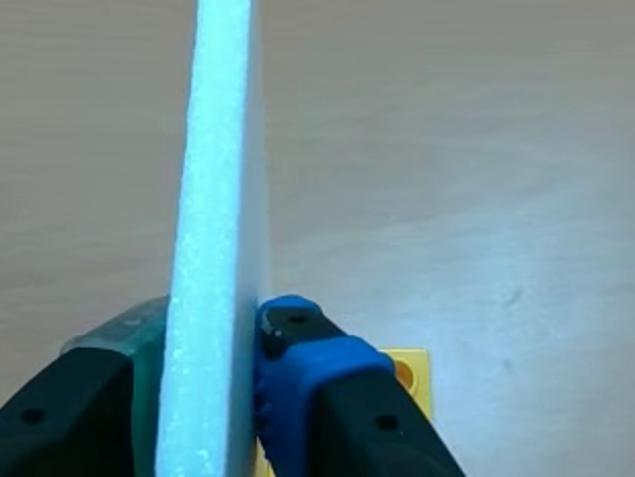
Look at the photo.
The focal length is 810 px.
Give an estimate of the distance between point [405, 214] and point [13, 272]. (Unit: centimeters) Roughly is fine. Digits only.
11

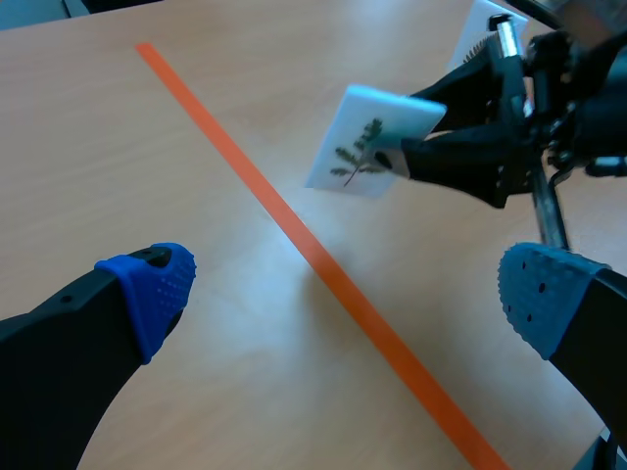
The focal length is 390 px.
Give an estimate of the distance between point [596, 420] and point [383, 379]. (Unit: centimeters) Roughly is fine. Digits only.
15

